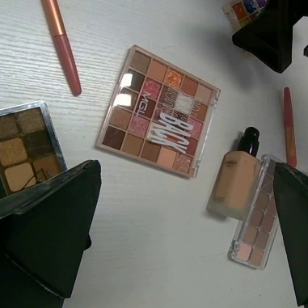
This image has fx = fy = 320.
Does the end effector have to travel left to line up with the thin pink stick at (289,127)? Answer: no
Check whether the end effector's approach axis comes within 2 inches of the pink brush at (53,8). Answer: no
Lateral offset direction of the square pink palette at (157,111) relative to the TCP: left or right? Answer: left
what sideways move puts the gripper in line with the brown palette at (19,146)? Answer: left by 5 inches
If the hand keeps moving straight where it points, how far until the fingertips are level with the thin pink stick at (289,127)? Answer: 7 inches
